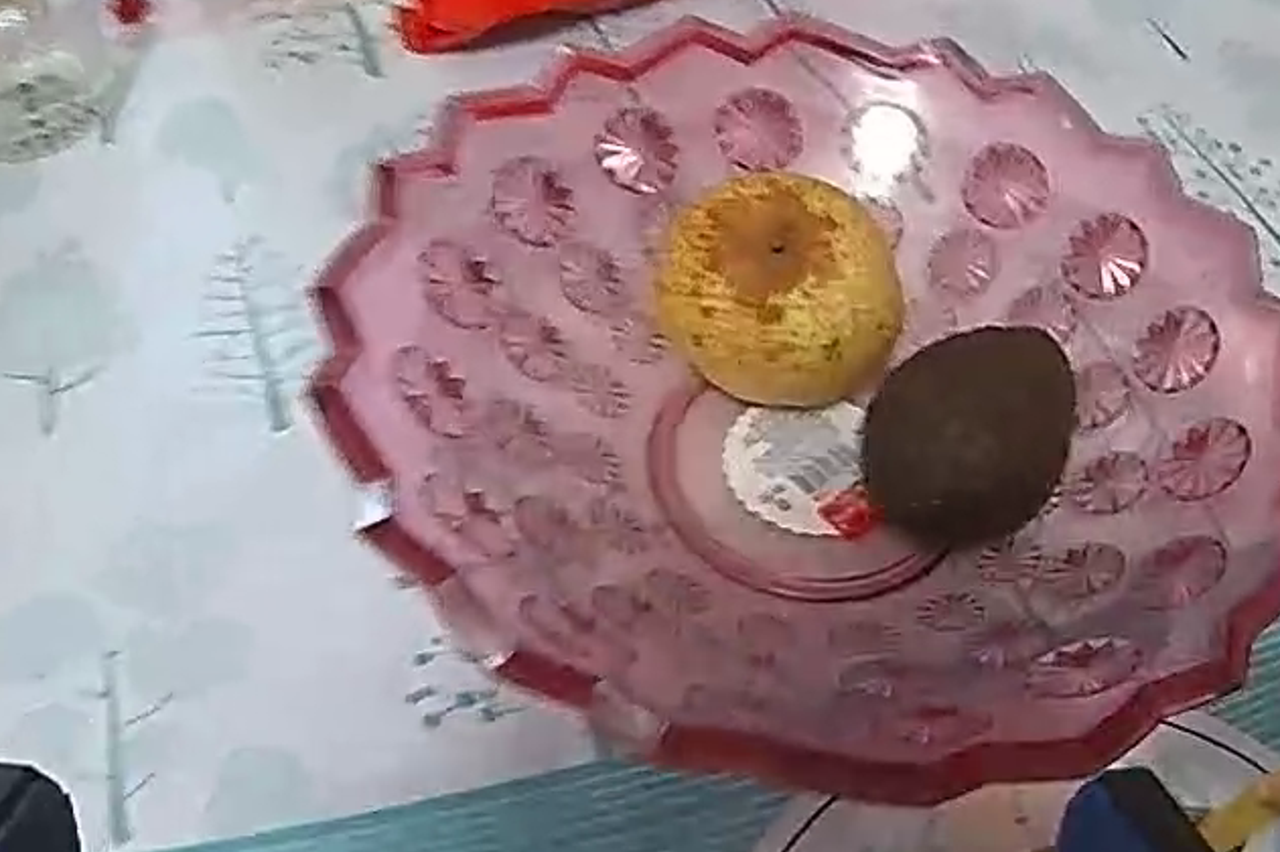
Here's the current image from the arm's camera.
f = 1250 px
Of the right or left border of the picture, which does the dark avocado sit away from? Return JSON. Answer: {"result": "left"}
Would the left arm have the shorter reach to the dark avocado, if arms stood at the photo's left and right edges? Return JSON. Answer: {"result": "no"}
